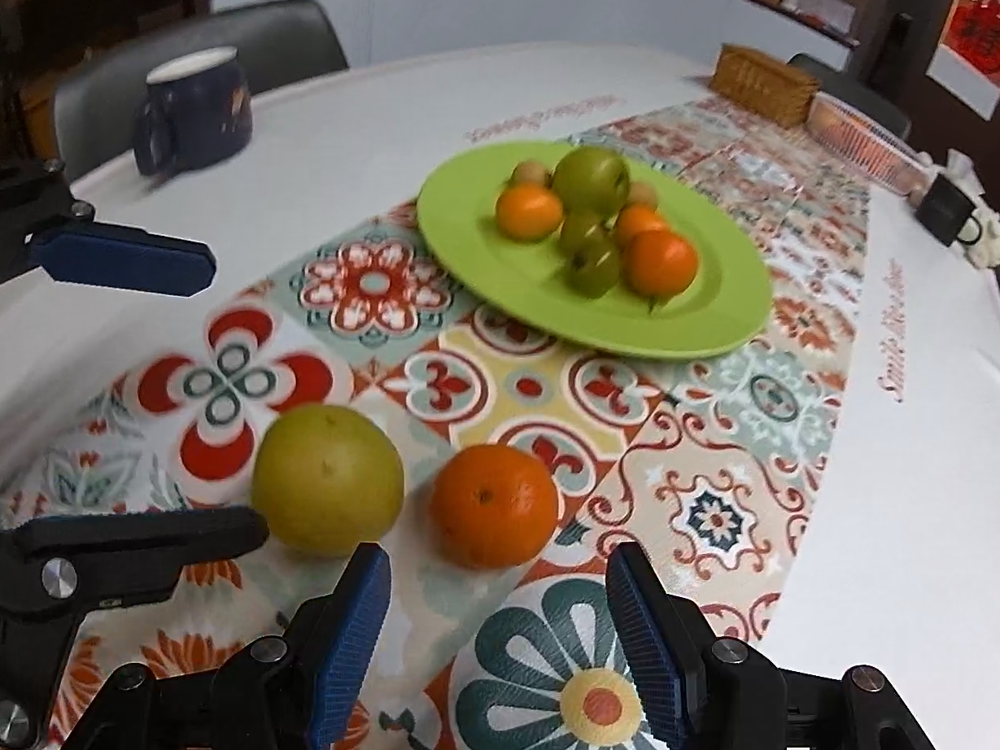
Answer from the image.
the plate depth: 0.254 metres
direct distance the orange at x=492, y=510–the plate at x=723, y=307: 0.187 metres
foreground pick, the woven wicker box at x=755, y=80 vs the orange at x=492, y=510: The orange
